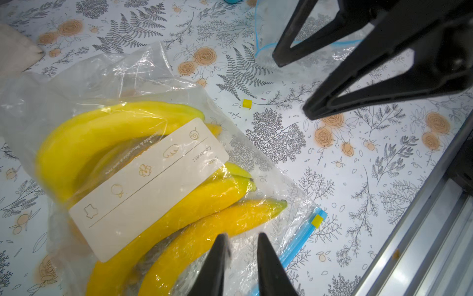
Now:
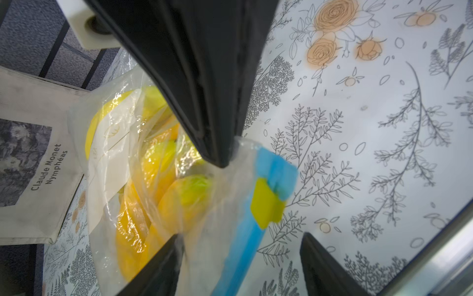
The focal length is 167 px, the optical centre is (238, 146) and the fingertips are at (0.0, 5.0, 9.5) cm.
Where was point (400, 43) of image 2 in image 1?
[361, 153]
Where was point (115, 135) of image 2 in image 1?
[173, 155]
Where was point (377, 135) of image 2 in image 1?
[350, 202]
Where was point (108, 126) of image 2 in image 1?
[168, 146]
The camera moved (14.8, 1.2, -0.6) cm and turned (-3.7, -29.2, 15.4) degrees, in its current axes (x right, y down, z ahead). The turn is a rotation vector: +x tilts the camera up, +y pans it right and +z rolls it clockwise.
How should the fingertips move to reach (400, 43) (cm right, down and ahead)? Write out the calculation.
In image 1: (361, 153)
Lens distortion: small
Corrected for the turn = (361, 153) rotated by (3.7, 29.2, -15.4) degrees = (598, 60)
Shift in x = 598 − 400 = 198 px
Pixels from centre = 598 − 238 = 360 px
Depth = (focal length × move right − pixels from centre × move ahead) ÷ shift = (167 × 14.8 − 360 × (-0.6)) ÷ 198 = (2471.6 − (-216)) ÷ 198 = 2687.6 ÷ 198 = 13.6 cm
Right of the camera ≈ 13.3 cm
Down from the camera ≈ -8.0 cm
From the fingertips = (right, down, depth) − fingertips = (13.3, -8.0, 13.6) − (0.0, 5.0, 9.5) = (13.3, -13.0, 4.1) cm
Between the fingers? no
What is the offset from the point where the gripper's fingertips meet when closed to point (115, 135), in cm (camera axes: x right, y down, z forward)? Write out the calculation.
In image 1: (173, 155)
Lens distortion: small
Corrected for the turn = (173, 155) rotated by (3.7, 29.2, -15.4) degrees = (263, 149)
Shift in x = 263 − 115 = 148 px
Pixels from centre = 263 − 238 = 25 px
Depth = (focal length × move right − pixels from centre × move ahead) ÷ shift = (167 × 14.8 − 25 × (-0.6)) ÷ 148 = (2471.6 − (-15)) ÷ 148 = 2486.6 ÷ 148 = 16.8 cm
Right of the camera = (x − centre x) × depth ÷ focal length = (115 − 238) × 16.8 ÷ 167 = -12.4 cm
Down from the camera = (y − centre y) × depth ÷ focal length = (135 − 146) × 16.8 ÷ 167 = -1.1 cm
From the fingertips = (right, down, depth) − fingertips = (-12.4, -1.1, 16.8) − (0.0, 5.0, 9.5) = (-12.4, -6.1, 7.3) cm
Between the fingers? no
